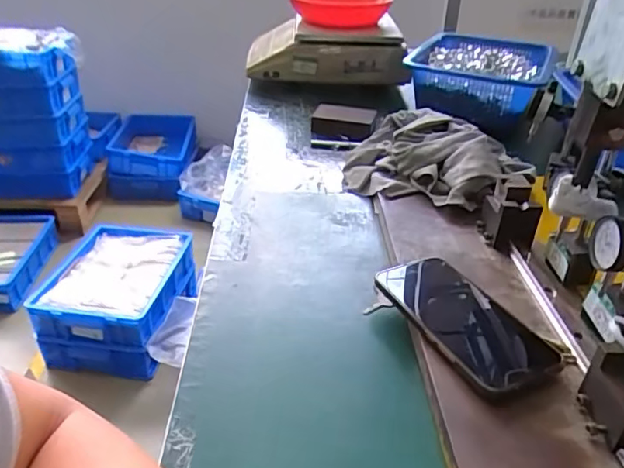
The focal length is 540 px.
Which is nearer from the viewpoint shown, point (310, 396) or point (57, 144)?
point (310, 396)

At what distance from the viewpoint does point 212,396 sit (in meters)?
0.411

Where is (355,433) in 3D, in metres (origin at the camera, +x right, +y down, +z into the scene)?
(0.031, 0.143, 0.388)

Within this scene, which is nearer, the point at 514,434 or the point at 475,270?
the point at 514,434

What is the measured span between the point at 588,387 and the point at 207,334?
0.979 feet

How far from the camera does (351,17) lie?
3.486 feet

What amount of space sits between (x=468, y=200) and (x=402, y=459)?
359 mm

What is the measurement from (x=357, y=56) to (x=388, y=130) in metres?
0.343

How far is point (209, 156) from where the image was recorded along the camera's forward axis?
2328 mm

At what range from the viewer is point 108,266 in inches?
60.86

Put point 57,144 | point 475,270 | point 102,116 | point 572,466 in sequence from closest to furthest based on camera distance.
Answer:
1. point 572,466
2. point 475,270
3. point 57,144
4. point 102,116

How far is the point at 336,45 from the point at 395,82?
13.7cm

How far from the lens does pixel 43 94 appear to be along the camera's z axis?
1.997 m

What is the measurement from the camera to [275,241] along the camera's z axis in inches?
24.08

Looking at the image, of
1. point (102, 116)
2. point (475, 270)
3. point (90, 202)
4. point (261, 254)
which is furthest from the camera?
point (102, 116)

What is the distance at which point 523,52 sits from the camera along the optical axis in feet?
3.138

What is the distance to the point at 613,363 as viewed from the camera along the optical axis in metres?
0.368

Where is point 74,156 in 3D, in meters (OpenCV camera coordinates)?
(-0.982, -0.320, 2.247)

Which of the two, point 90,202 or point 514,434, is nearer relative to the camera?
point 514,434

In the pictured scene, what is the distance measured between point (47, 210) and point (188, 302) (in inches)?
40.27

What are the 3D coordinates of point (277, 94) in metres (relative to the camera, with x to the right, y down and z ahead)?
(-0.071, -0.287, 1.112)

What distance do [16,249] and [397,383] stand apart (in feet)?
5.693

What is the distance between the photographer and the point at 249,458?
36.8 cm
